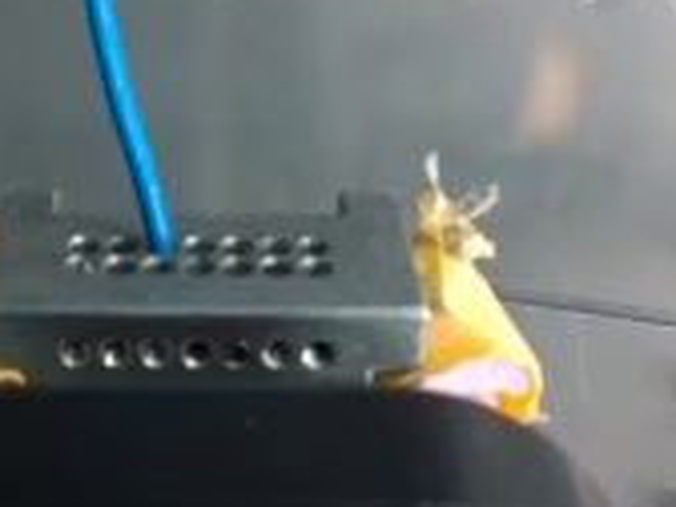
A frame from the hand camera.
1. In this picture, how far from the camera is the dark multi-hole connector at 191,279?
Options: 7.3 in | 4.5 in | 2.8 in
4.5 in
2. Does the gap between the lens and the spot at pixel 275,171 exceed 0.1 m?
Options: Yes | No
Yes
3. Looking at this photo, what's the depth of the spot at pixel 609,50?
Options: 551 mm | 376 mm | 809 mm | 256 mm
256 mm
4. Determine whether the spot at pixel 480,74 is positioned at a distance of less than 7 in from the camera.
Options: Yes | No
No
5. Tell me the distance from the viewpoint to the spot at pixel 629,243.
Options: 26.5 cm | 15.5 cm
26.5 cm
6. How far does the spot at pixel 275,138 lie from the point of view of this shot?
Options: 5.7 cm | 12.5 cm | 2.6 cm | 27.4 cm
27.4 cm
